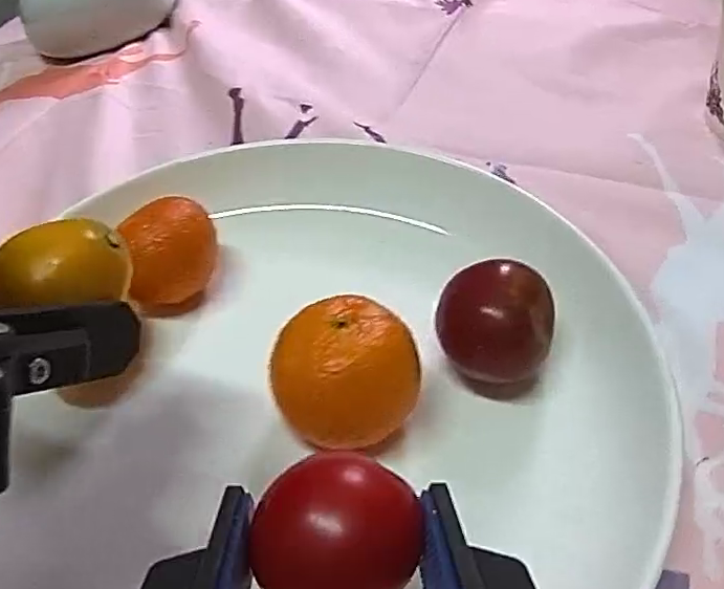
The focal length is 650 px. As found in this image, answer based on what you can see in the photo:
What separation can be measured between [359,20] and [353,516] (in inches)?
17.00

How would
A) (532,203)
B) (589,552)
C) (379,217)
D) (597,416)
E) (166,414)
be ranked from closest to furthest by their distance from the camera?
(589,552), (597,416), (166,414), (532,203), (379,217)

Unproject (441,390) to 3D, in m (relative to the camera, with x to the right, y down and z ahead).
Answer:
(0.027, 0.032, 0.214)

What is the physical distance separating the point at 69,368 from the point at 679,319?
8.57 inches

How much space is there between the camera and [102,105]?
1.288 ft

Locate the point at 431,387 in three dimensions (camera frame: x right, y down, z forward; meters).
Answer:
(0.023, 0.031, 0.215)

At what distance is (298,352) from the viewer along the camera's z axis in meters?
0.187

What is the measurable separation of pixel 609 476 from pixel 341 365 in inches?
3.38

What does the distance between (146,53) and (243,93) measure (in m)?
0.146

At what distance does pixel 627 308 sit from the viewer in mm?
201

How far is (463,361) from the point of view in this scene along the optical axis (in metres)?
0.199

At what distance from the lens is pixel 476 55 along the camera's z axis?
16.11 inches

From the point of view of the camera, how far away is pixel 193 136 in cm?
35.8

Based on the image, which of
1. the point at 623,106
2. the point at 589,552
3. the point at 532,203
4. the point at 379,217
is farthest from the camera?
the point at 623,106

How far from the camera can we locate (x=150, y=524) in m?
0.184

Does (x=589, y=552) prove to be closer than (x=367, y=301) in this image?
Yes

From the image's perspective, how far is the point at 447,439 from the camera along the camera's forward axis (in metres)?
0.200

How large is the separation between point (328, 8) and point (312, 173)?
10.53 inches

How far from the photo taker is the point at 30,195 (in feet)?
1.077

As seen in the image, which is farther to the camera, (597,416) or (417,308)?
(417,308)

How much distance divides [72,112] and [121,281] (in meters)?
0.264

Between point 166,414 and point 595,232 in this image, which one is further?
point 595,232

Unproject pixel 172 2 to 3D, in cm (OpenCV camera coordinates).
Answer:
(-16.1, -25.6, 50.3)
